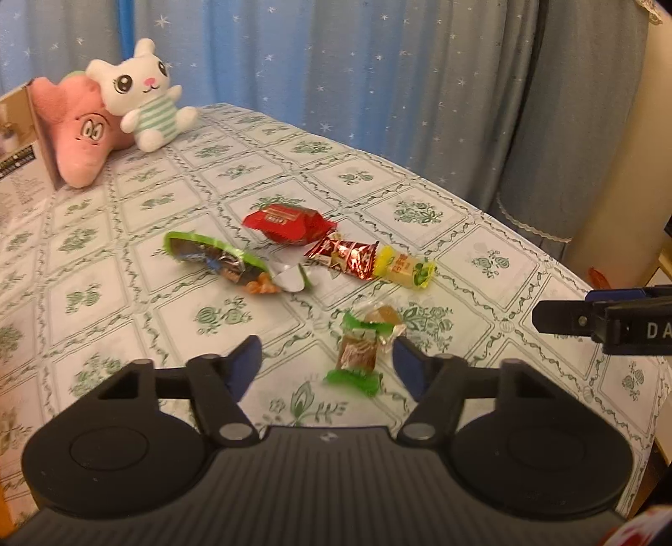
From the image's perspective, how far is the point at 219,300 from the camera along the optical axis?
210 millimetres

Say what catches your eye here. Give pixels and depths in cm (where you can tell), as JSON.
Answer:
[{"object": "green-rimmed clear packet", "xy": [229, 263]}, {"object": "green-ended brown candy", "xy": [359, 353], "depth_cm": 16.8}, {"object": "red packet", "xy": [290, 224], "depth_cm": 22.0}, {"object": "pink plush", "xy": [82, 130], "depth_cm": 32.1}, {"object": "yellow candy", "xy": [405, 269], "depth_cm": 22.2}, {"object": "white bunny plush", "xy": [141, 90], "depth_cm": 33.5}]

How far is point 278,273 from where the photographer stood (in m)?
0.196

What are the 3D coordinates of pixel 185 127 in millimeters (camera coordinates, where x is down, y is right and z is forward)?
(-216, -223, 421)

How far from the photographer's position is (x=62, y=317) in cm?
18.3

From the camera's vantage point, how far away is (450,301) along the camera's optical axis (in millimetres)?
216

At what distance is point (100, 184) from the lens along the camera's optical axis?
0.331 metres

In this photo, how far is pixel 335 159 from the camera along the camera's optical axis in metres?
0.369

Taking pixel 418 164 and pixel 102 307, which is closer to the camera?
pixel 102 307

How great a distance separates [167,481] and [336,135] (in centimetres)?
87.3

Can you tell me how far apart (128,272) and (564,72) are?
1.101 m

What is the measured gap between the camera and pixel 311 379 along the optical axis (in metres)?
0.172

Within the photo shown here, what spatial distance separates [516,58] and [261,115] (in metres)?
0.918

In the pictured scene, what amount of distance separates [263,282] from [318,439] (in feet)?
0.499

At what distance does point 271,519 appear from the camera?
0.037 metres

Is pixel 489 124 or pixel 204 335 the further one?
pixel 489 124

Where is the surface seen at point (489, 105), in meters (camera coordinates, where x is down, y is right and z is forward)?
(-0.540, 0.544, 0.858)

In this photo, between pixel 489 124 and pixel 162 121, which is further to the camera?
pixel 489 124
